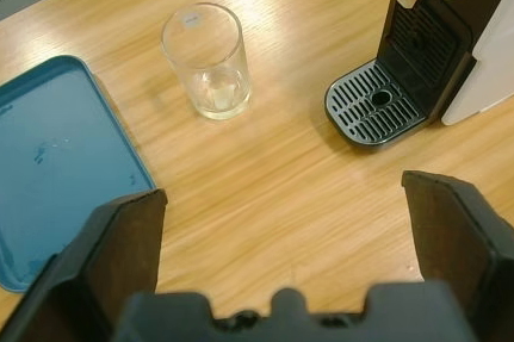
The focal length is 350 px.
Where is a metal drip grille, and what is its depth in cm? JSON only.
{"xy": [365, 104], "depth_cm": 34.5}
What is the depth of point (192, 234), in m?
0.342
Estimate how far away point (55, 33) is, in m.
0.426
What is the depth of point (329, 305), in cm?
31.3
